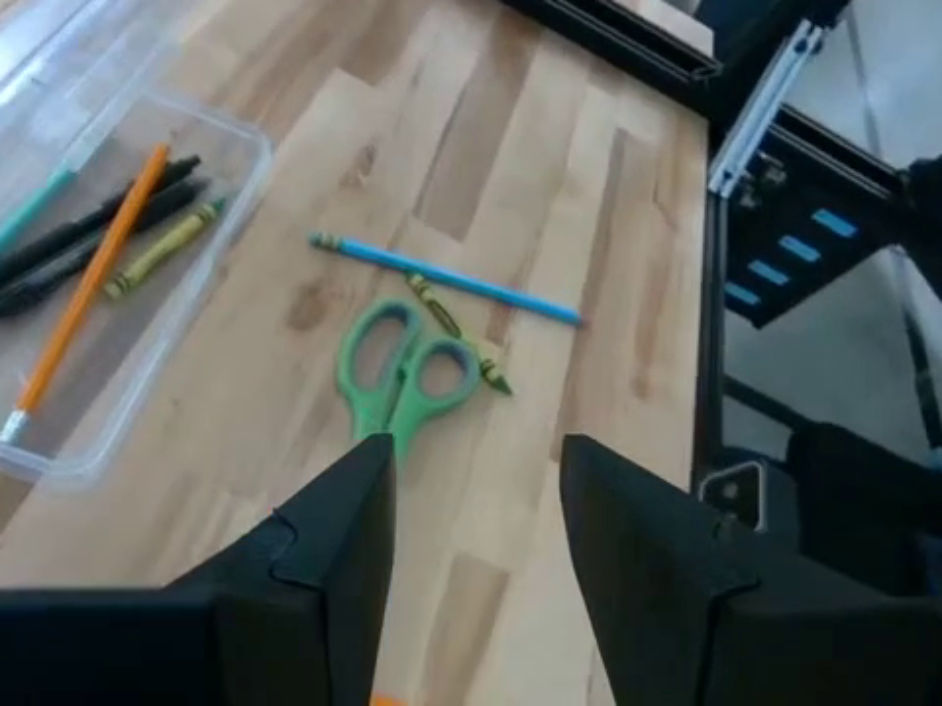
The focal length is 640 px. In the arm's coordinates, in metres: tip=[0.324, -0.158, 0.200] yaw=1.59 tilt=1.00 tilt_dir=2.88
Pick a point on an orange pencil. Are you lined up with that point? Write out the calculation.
Orange pencil: pixel (124, 218)
Going straight down, the gripper lands at: (267, 651)
Gap right in the image ≈ -0.103 m
Gap up in the image ≈ 0.190 m
Image right, in the arm's axes = (cos(yaw), sin(yaw)) = (cos(1.59), sin(1.59)) = (-0.019, 1.000)
Image up, in the arm's axes = (-sin(yaw), cos(yaw)) = (-1.000, -0.019)
Move = gap right × image right + gap up × image up = -0.103 × (-0.019, 1.000) + 0.190 × (-1.000, -0.019) = (-0.188, -0.107) m
New position = tip + move = (0.324, -0.158) + (-0.188, -0.107) = (0.136, -0.265) m
Distance to move = √((-0.188)² + (-0.107)²) = 0.216 m
Lined up (within 0.02 m)? 0.216 ≥ 0.02, so no
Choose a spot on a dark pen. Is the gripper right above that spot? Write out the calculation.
Dark pen: pixel (77, 228)
Going straight down, the gripper lands at: (267, 651)
Gap right in the image ≈ -0.124 m
Gap up in the image ≈ 0.182 m
Image right, in the arm's axes = (cos(yaw), sin(yaw)) = (cos(1.59), sin(1.59)) = (-0.019, 1.000)
Image up, in the arm's axes = (-sin(yaw), cos(yaw)) = (-1.000, -0.019)
Move = gap right × image right + gap up × image up = -0.124 × (-0.019, 1.000) + 0.182 × (-1.000, -0.019) = (-0.180, -0.127) m
New position = tip + move = (0.324, -0.158) + (-0.180, -0.127) = (0.144, -0.285) m
Distance to move = √((-0.180)² + (-0.127)²) = 0.220 m
Lined up (within 0.02 m)? 0.220 ≥ 0.02, so no
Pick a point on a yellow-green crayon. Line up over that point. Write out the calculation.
Yellow-green crayon: pixel (199, 218)
Going straight down, the gripper lands at: (267, 651)
Gap right in the image ≈ -0.071 m
Gap up in the image ≈ 0.211 m
Image right, in the arm's axes = (cos(yaw), sin(yaw)) = (cos(1.59), sin(1.59)) = (-0.019, 1.000)
Image up, in the arm's axes = (-sin(yaw), cos(yaw)) = (-1.000, -0.019)
Move = gap right × image right + gap up × image up = -0.071 × (-0.019, 1.000) + 0.211 × (-1.000, -0.019) = (-0.210, -0.075) m
New position = tip + move = (0.324, -0.158) + (-0.210, -0.075) = (0.114, -0.233) m
Distance to move = √((-0.210)² + (-0.075)²) = 0.223 m
Lined up before the move (within 0.02 m)? 0.223 ≥ 0.02, so no
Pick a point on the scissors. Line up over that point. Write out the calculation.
Scissors: pixel (391, 404)
Going straight down, the gripper lands at: (267, 651)
Gap right in the image ≈ 0.045 m
Gap up in the image ≈ 0.120 m
Image right, in the arm's axes = (cos(yaw), sin(yaw)) = (cos(1.59), sin(1.59)) = (-0.019, 1.000)
Image up, in the arm's axes = (-sin(yaw), cos(yaw)) = (-1.000, -0.019)
Move = gap right × image right + gap up × image up = 0.045 × (-0.019, 1.000) + 0.120 × (-1.000, -0.019) = (-0.121, 0.043) m
New position = tip + move = (0.324, -0.158) + (-0.121, 0.043) = (0.203, -0.115) m
Distance to move = √((-0.121)² + 0.043²) = 0.128 m
Lined up before the move (within 0.02 m)? 0.128 ≥ 0.02, so no
